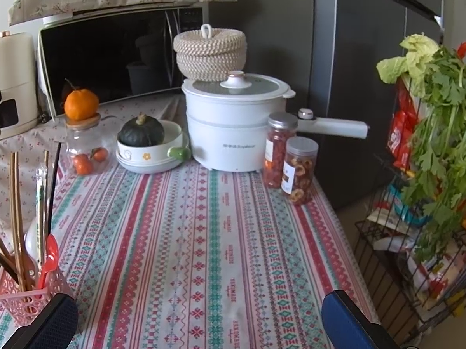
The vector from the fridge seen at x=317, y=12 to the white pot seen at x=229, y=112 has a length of 39 centimeters.
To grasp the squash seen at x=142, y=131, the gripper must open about 10 centimeters.
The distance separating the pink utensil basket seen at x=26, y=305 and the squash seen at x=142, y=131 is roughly 44 centimeters.
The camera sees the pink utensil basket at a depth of 28 centimeters.
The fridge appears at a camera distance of 56 centimeters.
